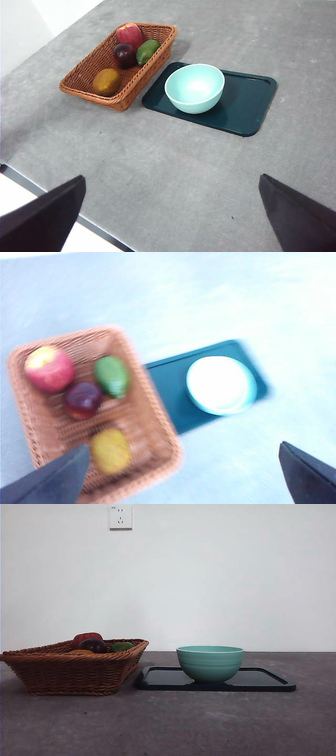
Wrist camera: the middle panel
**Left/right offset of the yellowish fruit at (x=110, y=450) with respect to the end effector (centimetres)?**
left: 11.2 centimetres

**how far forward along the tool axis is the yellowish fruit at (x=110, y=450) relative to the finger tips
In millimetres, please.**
approximately 221 millimetres

